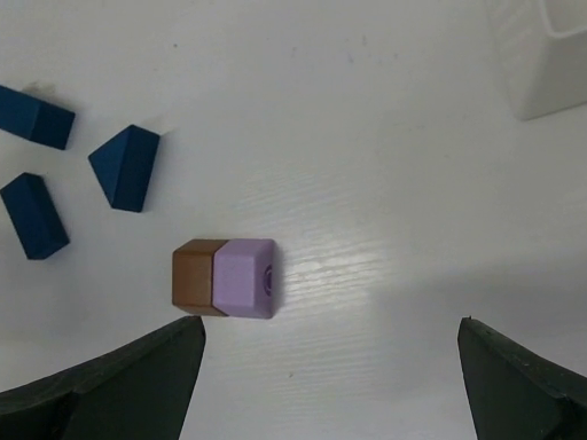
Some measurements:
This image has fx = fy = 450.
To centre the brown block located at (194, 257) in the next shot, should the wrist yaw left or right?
Left

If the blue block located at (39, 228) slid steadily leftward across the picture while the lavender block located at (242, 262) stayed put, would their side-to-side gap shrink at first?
No

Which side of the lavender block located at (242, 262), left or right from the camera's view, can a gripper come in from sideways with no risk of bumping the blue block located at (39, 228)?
Right

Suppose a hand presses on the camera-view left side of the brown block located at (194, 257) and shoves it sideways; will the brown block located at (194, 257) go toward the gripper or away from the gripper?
Toward the gripper

